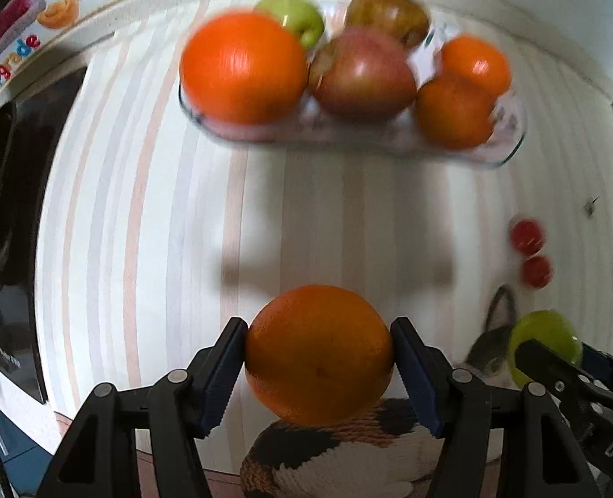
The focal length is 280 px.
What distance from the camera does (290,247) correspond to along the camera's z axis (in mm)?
169

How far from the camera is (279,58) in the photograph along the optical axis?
0.119 meters

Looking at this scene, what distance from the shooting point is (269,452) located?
0.489 feet

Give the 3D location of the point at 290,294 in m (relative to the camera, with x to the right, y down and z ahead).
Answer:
(-0.006, 0.018, 0.107)

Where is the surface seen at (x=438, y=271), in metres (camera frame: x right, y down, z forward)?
(0.087, 0.015, 0.165)

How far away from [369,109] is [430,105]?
0.127ft

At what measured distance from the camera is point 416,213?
0.170 m

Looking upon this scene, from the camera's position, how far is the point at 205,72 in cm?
11.7

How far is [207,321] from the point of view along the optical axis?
16.3cm

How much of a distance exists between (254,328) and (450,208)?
15.0 centimetres

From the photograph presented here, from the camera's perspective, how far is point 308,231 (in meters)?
0.170

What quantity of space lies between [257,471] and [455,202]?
24.1 centimetres

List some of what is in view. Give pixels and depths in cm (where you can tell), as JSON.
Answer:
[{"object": "bench", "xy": [146, 223], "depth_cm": 17.3}, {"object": "glass tray", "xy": [510, 149]}, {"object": "brownish apple", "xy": [387, 18]}, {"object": "green fruit", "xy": [544, 342], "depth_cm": 9.9}, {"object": "reddish apple", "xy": [363, 76], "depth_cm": 12.1}, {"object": "green apple", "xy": [291, 20], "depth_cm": 14.1}]

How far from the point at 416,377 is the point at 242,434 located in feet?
0.451

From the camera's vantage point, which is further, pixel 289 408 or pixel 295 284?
pixel 295 284

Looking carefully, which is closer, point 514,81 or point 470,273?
point 470,273

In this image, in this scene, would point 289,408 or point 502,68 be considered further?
point 502,68

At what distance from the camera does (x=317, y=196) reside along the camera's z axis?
173 mm
